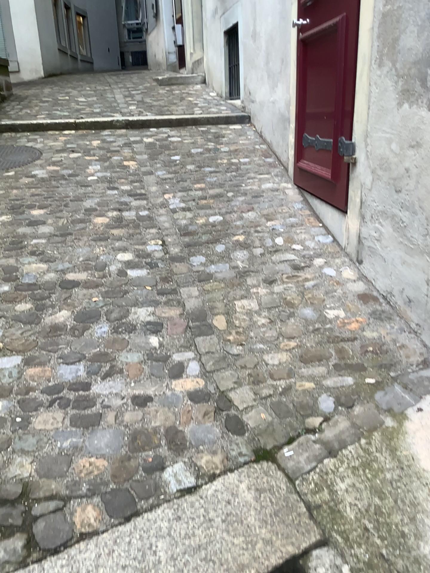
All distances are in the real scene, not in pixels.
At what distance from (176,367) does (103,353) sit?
0.29m

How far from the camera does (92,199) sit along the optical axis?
3.07 metres

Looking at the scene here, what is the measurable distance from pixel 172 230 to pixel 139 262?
1.25 feet

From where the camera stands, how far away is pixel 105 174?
11.3 ft

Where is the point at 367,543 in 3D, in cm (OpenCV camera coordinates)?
(39, 67, 121)

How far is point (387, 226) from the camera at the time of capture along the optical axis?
6.51ft

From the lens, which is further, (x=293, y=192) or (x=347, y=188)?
(x=293, y=192)

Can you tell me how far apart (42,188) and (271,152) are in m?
1.78

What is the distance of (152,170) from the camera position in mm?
3547

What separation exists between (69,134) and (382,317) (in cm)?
343

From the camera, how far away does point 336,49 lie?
2.32m

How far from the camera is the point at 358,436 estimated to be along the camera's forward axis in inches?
58.2

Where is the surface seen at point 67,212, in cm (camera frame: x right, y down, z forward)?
(-89, -41, 289)

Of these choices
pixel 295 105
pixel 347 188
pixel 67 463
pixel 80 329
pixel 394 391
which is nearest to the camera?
pixel 67 463

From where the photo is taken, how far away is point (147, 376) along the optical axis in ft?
5.71

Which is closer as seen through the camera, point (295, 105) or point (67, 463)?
point (67, 463)

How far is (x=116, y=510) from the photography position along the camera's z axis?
49.7 inches

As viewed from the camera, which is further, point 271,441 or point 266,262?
point 266,262

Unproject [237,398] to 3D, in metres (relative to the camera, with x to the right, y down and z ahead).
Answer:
(0.08, 0.41, 1.64)

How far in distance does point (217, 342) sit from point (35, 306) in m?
0.81

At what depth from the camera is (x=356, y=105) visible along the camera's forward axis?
2.14 m

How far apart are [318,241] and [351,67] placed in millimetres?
847

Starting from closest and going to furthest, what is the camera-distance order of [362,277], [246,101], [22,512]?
[22,512] < [362,277] < [246,101]
